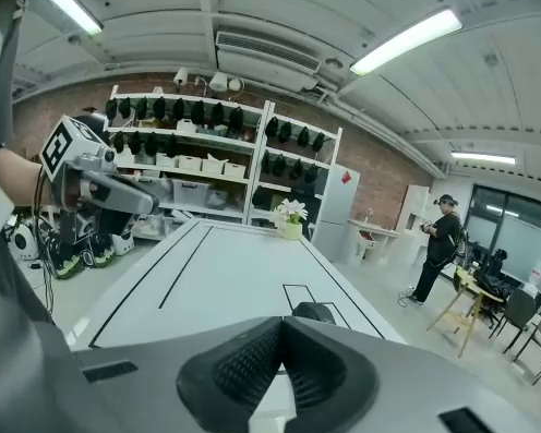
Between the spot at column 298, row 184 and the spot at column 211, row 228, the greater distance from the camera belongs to the spot at column 298, row 184.
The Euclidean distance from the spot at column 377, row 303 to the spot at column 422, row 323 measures 0.615 metres.
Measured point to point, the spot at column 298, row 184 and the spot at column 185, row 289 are 1.922 metres apart.
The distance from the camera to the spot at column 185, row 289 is 0.306 metres.
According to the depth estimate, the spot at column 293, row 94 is 2.308 metres from the camera.
